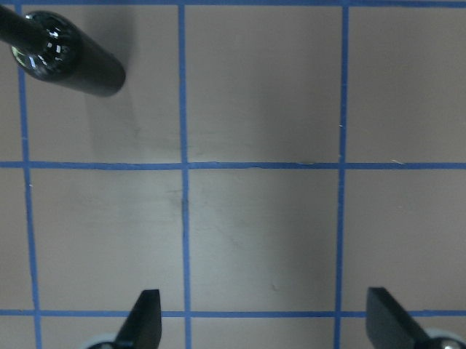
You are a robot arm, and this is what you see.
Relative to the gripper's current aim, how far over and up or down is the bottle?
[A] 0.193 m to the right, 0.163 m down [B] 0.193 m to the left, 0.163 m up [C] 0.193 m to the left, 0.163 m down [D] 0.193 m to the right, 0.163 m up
B
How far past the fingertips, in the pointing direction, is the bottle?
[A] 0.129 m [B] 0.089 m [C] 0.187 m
C
